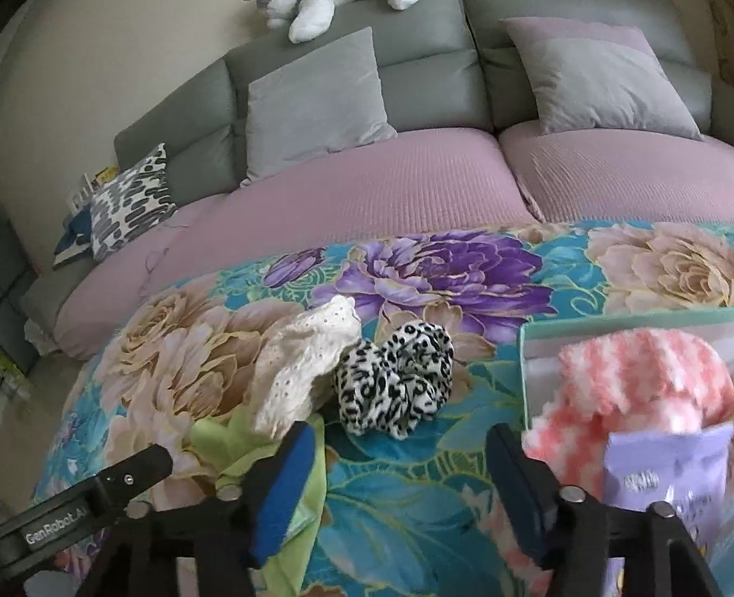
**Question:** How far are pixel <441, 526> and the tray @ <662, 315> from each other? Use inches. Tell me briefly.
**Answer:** That's roughly 7.0 inches.

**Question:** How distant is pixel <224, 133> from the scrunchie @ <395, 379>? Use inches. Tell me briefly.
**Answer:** About 45.6 inches.

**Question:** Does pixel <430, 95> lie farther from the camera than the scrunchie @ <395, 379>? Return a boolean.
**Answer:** True

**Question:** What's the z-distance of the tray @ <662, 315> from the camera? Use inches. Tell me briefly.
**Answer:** 5.6 inches, roughly.

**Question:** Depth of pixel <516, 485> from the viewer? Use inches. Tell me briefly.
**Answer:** About 2.9 inches from the camera.

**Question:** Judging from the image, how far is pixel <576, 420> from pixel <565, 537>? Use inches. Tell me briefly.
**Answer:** Close to 3.4 inches.

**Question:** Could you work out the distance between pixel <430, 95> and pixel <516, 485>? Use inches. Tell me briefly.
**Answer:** Looks like 35.5 inches.

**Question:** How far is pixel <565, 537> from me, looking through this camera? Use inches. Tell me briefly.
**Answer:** Depth: 2.1 inches.

